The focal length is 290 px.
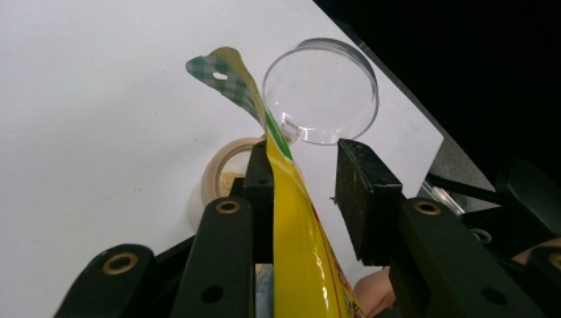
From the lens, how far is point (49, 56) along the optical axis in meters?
0.273

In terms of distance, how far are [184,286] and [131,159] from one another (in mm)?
254

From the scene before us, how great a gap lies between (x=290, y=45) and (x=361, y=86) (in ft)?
0.840

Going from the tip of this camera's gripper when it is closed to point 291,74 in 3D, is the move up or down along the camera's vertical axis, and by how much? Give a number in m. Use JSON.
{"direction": "up", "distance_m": 0.059}

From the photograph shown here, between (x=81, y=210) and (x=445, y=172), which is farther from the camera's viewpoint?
(x=445, y=172)

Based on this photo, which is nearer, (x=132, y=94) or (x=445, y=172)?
(x=132, y=94)

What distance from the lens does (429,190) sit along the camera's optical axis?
1.342 m

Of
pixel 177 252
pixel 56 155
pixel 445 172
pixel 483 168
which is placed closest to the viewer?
pixel 177 252

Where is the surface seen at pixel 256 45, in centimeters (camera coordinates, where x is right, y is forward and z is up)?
(-3.3, 38.2, 15.1)

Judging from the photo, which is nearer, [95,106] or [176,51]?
[95,106]

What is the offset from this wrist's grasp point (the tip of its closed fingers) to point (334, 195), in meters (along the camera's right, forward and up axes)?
(0.055, 0.240, -0.042)

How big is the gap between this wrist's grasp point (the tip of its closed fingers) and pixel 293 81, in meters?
0.101

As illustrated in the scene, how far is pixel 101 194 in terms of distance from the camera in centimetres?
25.2

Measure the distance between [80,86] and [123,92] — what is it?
0.122 feet

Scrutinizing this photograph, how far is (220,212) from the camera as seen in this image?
2.89 inches

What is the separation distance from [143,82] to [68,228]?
0.157m

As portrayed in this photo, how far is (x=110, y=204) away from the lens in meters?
0.252

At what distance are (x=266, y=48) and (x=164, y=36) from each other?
0.129 m

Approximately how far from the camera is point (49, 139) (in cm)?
24.9

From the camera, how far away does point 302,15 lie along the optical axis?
17.34 inches

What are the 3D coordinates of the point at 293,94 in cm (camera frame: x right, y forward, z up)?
(0.9, 20.5, 4.6)

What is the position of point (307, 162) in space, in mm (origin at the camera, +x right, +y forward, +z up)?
(33, 353, -4)

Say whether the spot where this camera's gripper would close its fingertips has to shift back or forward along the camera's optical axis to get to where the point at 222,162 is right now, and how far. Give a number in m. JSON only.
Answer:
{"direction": "forward", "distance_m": 0.099}

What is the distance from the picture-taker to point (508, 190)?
0.358 m

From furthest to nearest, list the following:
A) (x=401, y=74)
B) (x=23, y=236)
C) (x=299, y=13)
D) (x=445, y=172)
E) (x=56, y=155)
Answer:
(x=445, y=172) > (x=401, y=74) > (x=299, y=13) > (x=56, y=155) > (x=23, y=236)

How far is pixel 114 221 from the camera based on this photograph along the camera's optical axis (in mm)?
249

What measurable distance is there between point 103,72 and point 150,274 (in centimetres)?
29.6
